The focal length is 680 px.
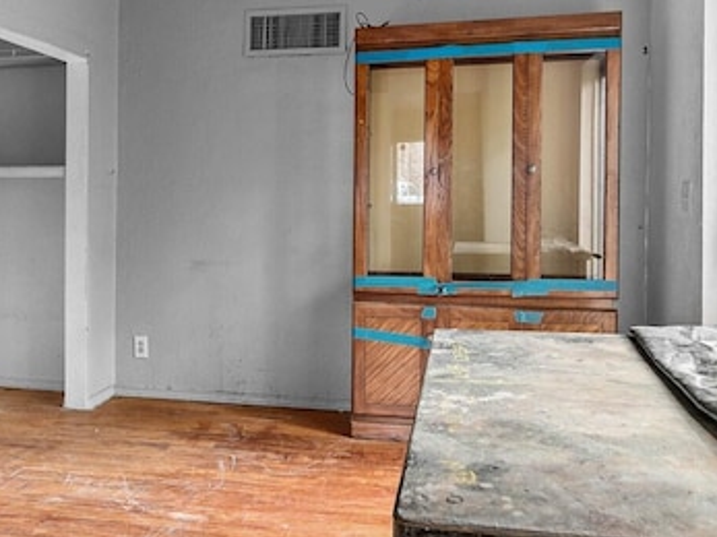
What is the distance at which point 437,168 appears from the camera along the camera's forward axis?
331cm

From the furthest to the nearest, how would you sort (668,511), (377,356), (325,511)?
(377,356), (325,511), (668,511)

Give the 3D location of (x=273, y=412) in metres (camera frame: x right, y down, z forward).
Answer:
(-0.49, 0.80, 3.88)

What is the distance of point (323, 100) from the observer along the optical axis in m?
3.76

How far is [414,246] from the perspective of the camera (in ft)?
11.2

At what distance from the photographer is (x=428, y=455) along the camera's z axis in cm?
111

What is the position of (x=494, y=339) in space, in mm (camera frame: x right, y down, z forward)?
(387, 198, 2019)

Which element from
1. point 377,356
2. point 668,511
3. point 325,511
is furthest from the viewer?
point 377,356

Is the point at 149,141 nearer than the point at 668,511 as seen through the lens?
No

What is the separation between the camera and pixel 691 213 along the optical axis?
2853 millimetres

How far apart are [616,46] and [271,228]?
2.01 metres

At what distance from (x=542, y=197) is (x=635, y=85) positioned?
32.7 inches

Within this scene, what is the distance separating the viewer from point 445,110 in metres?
3.29

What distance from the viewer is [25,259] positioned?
13.8ft

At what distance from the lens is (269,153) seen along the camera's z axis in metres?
3.84

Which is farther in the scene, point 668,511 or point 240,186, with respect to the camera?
point 240,186

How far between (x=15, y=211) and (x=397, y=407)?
2.69 m

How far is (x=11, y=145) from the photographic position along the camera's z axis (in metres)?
4.17

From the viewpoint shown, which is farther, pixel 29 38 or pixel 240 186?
pixel 240 186

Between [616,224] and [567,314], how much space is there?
0.48m

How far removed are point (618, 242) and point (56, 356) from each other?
332 centimetres

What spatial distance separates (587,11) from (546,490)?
10.3 ft

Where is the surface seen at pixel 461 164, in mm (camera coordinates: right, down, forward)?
(499, -517, 3331)
